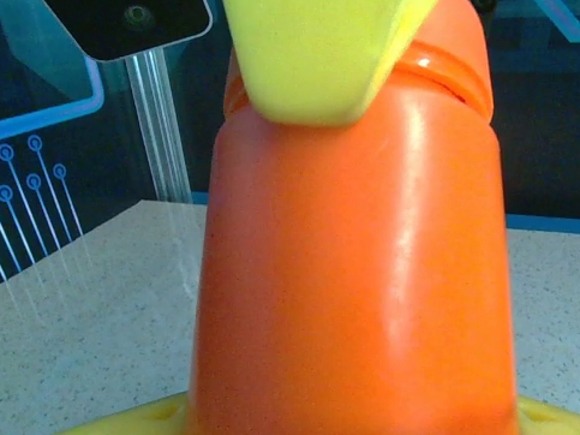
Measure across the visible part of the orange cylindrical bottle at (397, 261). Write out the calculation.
True span ≈ 4.5 cm
Edges: (203, 261), (506, 261)
Apparent span = 506 − 203 = 303 px
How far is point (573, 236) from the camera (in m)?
0.524
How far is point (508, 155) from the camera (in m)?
0.572
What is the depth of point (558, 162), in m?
0.559
